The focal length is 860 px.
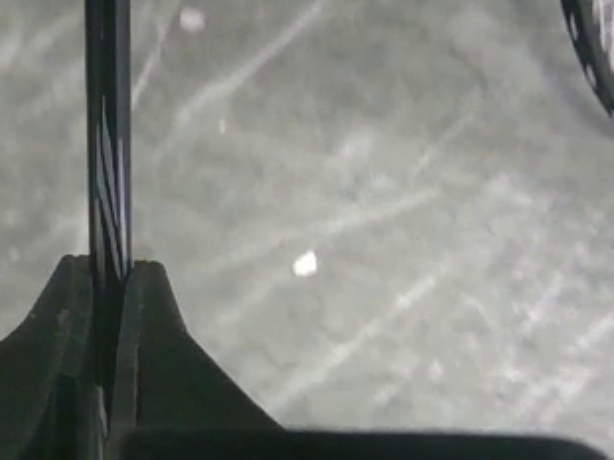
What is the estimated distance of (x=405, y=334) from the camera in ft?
1.193

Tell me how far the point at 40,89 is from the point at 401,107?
126mm

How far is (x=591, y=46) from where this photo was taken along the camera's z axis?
0.930 ft

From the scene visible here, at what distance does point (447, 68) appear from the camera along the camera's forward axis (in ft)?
1.004

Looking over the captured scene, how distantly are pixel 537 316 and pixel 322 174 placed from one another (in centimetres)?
13.6

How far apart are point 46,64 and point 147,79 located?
0.032 m

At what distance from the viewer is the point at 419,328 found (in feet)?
1.197

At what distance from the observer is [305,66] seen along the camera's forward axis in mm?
282

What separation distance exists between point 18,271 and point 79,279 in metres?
0.160

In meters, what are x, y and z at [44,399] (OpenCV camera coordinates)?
(-0.026, 0.017, 0.083)

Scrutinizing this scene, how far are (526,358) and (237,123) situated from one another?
18.9 centimetres

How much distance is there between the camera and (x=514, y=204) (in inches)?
13.86

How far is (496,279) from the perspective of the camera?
0.369 meters

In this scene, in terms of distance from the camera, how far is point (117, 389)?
3.46 inches

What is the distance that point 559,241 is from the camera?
1.223 feet

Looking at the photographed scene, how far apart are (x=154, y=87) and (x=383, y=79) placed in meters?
0.081

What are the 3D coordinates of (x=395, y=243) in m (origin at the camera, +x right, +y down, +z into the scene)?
(0.032, 0.005, 0.337)

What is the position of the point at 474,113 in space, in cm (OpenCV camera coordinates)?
(5.8, -4.2, 32.1)
